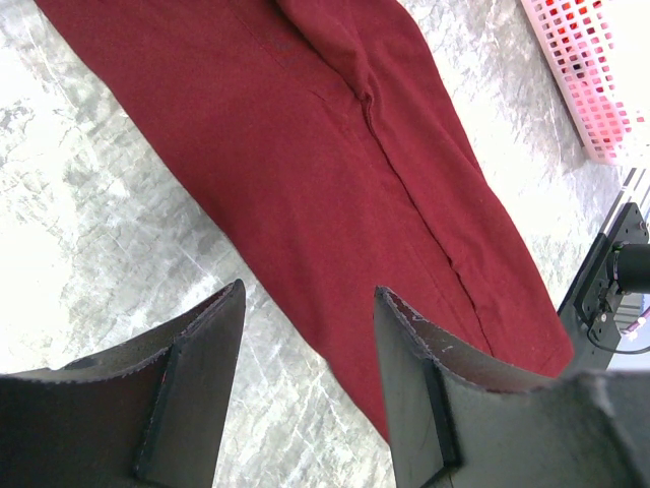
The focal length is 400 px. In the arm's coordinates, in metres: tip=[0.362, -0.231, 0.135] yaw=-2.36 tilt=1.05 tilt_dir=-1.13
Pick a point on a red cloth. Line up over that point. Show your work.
Red cloth: pixel (301, 116)
Going straight down, the gripper lands at: (219, 286)
Gap right in the picture ≈ 0.053 m
Gap up in the picture ≈ 0.122 m
Picture right, in the arm's axes = (cos(yaw), sin(yaw)) = (cos(-2.36), sin(-2.36)) = (-0.710, -0.704)
Picture up, in the arm's axes = (-sin(yaw), cos(yaw)) = (0.704, -0.710)
Move = gap right × picture right + gap up × picture up = 0.053 × (-0.710, -0.704) + 0.122 × (0.704, -0.710) = (0.048, -0.124) m
New position = tip + move = (0.362, -0.231) + (0.048, -0.124) = (0.410, -0.355) m
Distance to move = √(0.048² + (-0.124)²) = 0.133 m
Already lined up (within 0.02 m)? 0.133 ≥ 0.02, so no
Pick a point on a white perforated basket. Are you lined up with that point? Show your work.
White perforated basket: pixel (594, 48)
Going straight down, the gripper lands at: (219, 286)
Gap right in the picture ≈ 0.348 m
Gap up in the picture ≈ 0.238 m
Picture right, in the arm's axes = (cos(yaw), sin(yaw)) = (cos(-2.36), sin(-2.36)) = (-0.710, -0.704)
Picture up, in the arm's axes = (-sin(yaw), cos(yaw)) = (0.704, -0.710)
Move = gap right × picture right + gap up × picture up = 0.348 × (-0.710, -0.704) + 0.238 × (0.704, -0.710) = (-0.080, -0.414) m
New position = tip + move = (0.362, -0.231) + (-0.080, -0.414) = (0.282, -0.645) m
Distance to move = √((-0.080)² + (-0.414)²) = 0.422 m
Lined up (within 0.02 m)? 0.422 ≥ 0.02, so no
